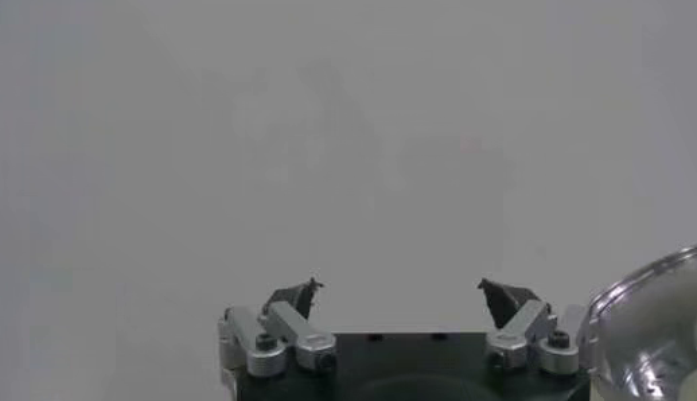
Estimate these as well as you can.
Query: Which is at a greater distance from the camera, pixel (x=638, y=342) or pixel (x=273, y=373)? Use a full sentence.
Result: From the camera's viewpoint, the farther of pixel (x=638, y=342) and pixel (x=273, y=373) is pixel (x=638, y=342).
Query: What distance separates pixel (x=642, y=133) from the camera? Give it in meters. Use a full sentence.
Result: The range from the camera to pixel (x=642, y=133) is 0.588m.
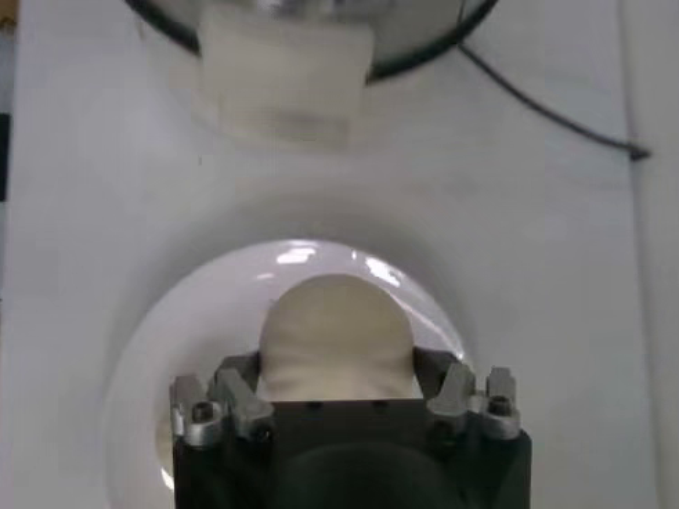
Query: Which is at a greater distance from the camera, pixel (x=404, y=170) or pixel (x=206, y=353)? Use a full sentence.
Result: From the camera's viewpoint, the farther of pixel (x=404, y=170) and pixel (x=206, y=353) is pixel (x=404, y=170).
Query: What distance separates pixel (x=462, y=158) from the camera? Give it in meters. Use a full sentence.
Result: The range from the camera to pixel (x=462, y=158) is 0.455m.
